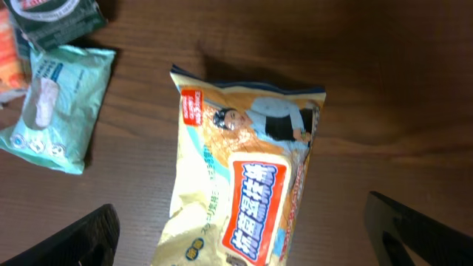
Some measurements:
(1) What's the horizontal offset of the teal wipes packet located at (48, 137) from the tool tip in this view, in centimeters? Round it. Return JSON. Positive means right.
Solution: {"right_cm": -16}
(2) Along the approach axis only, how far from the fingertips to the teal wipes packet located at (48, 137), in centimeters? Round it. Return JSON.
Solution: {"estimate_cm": 11}
